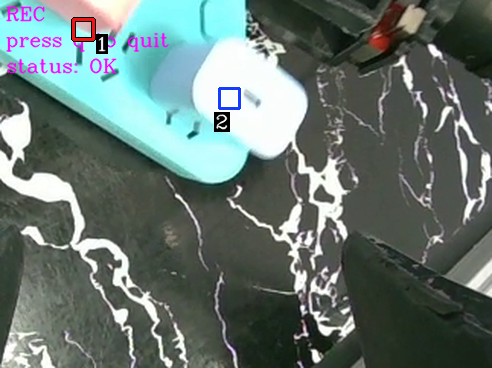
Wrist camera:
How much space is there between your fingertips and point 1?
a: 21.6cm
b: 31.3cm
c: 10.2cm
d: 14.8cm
c: 10.2cm

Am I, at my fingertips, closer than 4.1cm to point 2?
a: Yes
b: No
b: No

